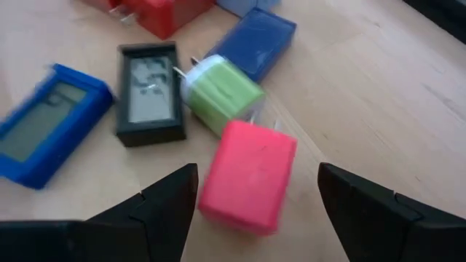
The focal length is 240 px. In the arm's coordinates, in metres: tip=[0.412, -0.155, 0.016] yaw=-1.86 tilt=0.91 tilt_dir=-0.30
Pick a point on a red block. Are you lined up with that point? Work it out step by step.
Red block: pixel (248, 175)
Going straight down, the gripper lands at: (257, 172)
Gap right in the picture ≈ -0.005 m
Gap up in the picture ≈ -0.007 m
Picture right, in the arm's axes = (cos(yaw), sin(yaw)) = (cos(-1.86), sin(-1.86)) = (-0.285, -0.958)
Picture up, in the arm's axes = (-sin(yaw), cos(yaw)) = (0.958, -0.285)
Move = gap right × picture right + gap up × picture up = -0.005 × (-0.285, -0.958) + (-0.007) × (0.958, -0.285) = (-0.005, 0.007) m
New position = tip + move = (0.412, -0.155) + (-0.005, 0.007) = (0.407, -0.148) m
Distance to move = √((-0.005)² + 0.007²) = 0.009 m
Lined up (within 0.02 m)? 0.009 < 0.02, so yes
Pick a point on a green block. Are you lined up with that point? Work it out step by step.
Green block: pixel (223, 91)
Going straight down, the gripper lands at: (257, 172)
Gap right in the picture ≈ -0.016 m
Gap up in the picture ≈ 0.034 m
Picture right, in the arm's axes = (cos(yaw), sin(yaw)) = (cos(-1.86), sin(-1.86)) = (-0.285, -0.958)
Picture up, in the arm's axes = (-sin(yaw), cos(yaw)) = (0.958, -0.285)
Move = gap right × picture right + gap up × picture up = -0.016 × (-0.285, -0.958) + 0.034 × (0.958, -0.285) = (0.037, 0.006) m
New position = tip + move = (0.412, -0.155) + (0.037, 0.006) = (0.449, -0.149) m
Distance to move = √(0.037² + 0.006²) = 0.037 m
Lined up (within 0.02 m)? 0.037 ≥ 0.02, so no
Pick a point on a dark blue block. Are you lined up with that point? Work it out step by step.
Dark blue block: pixel (258, 36)
Going straight down, the gripper lands at: (257, 172)
Gap right in the picture ≈ 0.005 m
Gap up in the picture ≈ 0.088 m
Picture right, in the arm's axes = (cos(yaw), sin(yaw)) = (cos(-1.86), sin(-1.86)) = (-0.285, -0.958)
Picture up, in the arm's axes = (-sin(yaw), cos(yaw)) = (0.958, -0.285)
Move = gap right × picture right + gap up × picture up = 0.005 × (-0.285, -0.958) + 0.088 × (0.958, -0.285) = (0.083, -0.030) m
New position = tip + move = (0.412, -0.155) + (0.083, -0.030) = (0.495, -0.185) m
Distance to move = √(0.083² + (-0.030)²) = 0.088 m
Lined up (within 0.02 m)? 0.088 ≥ 0.02, so no
